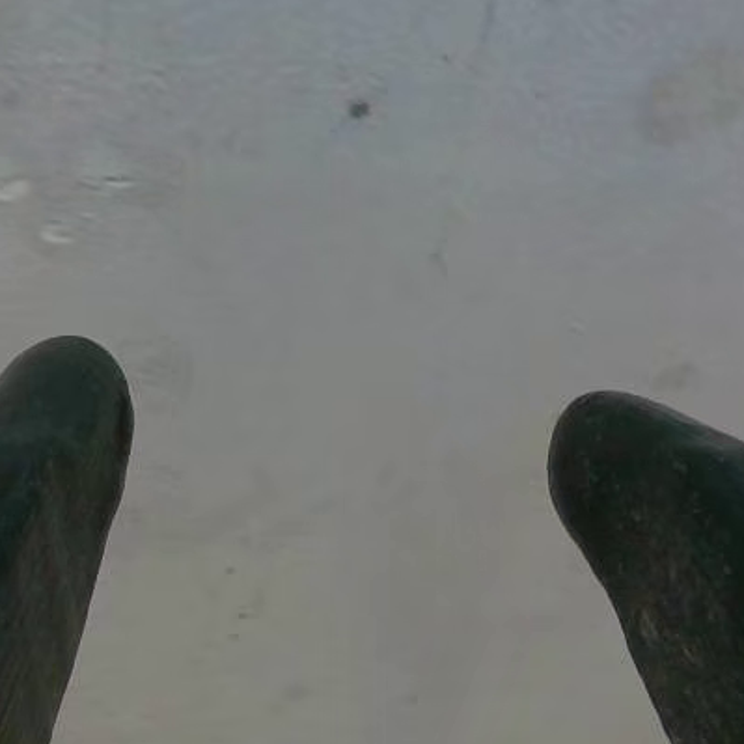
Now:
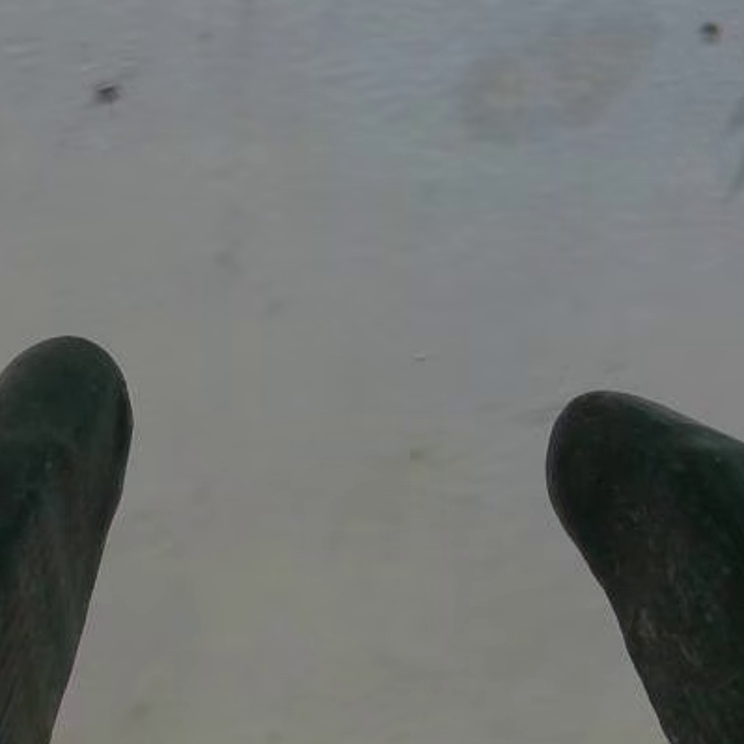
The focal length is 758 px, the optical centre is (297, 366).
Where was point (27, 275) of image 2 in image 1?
[265, 280]
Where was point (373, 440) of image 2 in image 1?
[534, 411]
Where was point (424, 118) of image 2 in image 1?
[609, 124]
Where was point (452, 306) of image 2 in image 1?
[610, 286]
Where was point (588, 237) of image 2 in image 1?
[719, 220]
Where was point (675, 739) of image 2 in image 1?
on the gripper
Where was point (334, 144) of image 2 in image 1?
[537, 149]
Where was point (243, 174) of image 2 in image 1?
[462, 178]
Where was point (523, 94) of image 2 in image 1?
[685, 101]
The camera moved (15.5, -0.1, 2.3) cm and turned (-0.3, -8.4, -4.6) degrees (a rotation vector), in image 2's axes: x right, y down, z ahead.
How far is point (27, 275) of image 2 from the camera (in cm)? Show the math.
Match in image 1: (265, 280)
Lens distortion: small
Without the rotation = (265, 280) rotated by (0.3, 8.4, 4.6) degrees = (384, 278)
Shift in x = 384 − 27 = 357 px
Pixels from centre = 384 − 297 = 87 px
Depth = (focal length × move right − pixels from centre × move ahead) ÷ shift = (758 × 15.5 − 87 × 2.3) ÷ 357 = (11749 − 200.1) ÷ 357 = 11548.9 ÷ 357 = 32.3 cm
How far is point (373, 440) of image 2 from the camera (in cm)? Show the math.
Match in image 1: (534, 411)
Lens distortion: small
Without the rotation = (534, 411) rotated by (0.3, 8.4, 4.6) degrees = (658, 434)
Shift in x = 658 − 373 = 285 px
Pixels from centre = 658 − 297 = 361 px
Depth = (focal length × move right − pixels from centre × move ahead) ÷ shift = (758 × 15.5 − 361 × 2.3) ÷ 285 = (11749 − 830.3) ÷ 285 = 10918.7 ÷ 285 = 38.3 cm
